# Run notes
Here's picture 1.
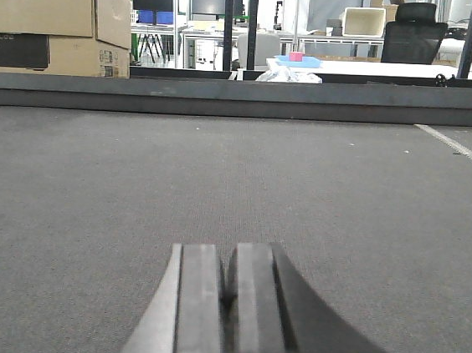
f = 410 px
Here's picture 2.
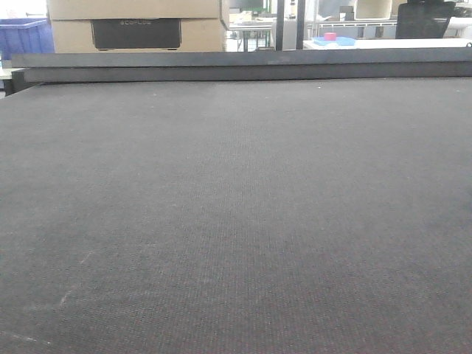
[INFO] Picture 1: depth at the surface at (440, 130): 871 mm
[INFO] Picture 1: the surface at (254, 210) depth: 508 mm
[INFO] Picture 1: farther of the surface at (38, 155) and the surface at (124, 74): The surface at (124, 74)
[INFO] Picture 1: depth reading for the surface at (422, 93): 916 mm
